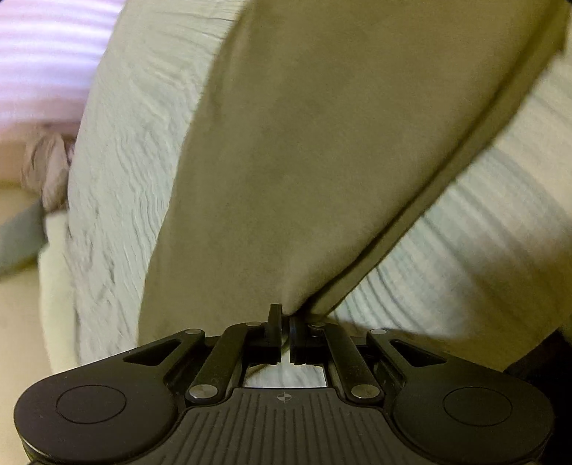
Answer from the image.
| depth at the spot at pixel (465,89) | 78 mm |
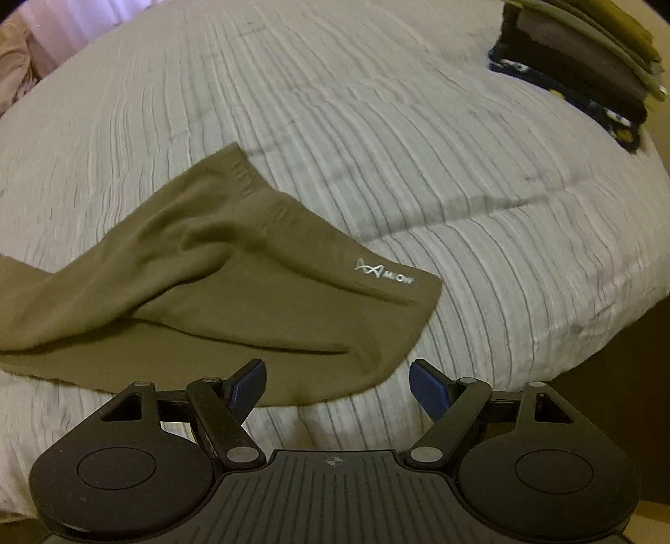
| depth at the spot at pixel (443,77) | 377 mm |
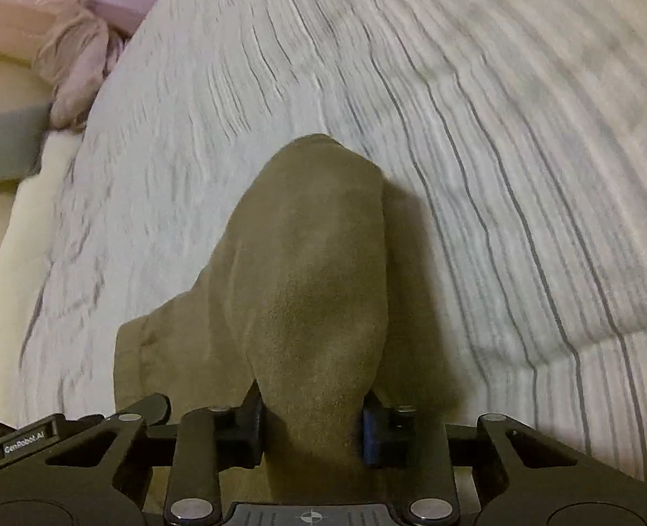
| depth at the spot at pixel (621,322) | 125 mm |
